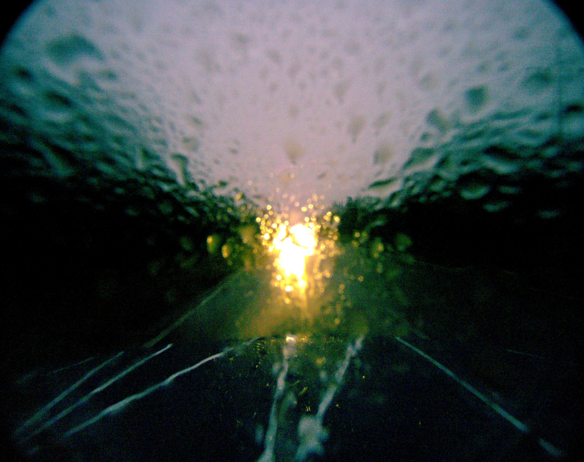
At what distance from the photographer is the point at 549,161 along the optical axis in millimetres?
8340

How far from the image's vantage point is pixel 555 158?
8.16 meters

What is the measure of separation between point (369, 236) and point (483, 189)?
13880mm

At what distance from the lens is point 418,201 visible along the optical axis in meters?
18.4

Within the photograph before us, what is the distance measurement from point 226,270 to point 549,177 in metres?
13.8

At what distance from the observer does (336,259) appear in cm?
1155

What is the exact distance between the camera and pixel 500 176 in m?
10.5

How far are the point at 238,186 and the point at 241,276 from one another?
1515 inches

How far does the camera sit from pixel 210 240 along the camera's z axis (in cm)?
2003

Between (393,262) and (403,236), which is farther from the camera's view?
(403,236)

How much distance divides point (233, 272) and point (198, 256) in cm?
765

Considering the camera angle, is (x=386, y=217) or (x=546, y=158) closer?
(x=546, y=158)

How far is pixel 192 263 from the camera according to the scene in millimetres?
13421

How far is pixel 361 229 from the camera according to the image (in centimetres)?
3040

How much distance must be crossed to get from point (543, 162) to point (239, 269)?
1444 cm

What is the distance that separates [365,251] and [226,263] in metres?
10.1

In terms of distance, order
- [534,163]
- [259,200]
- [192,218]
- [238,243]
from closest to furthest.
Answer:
1. [534,163]
2. [192,218]
3. [238,243]
4. [259,200]

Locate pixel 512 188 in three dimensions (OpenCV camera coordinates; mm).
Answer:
(10852, -2214, 10125)

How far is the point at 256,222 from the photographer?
52.9 m

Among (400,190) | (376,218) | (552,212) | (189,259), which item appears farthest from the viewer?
(376,218)

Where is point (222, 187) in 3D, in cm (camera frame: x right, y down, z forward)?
(-2256, -1450, 6513)

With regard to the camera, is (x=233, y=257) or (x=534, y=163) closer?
(x=534, y=163)

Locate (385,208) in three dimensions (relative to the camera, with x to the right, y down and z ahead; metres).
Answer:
(11.01, -2.97, 24.34)
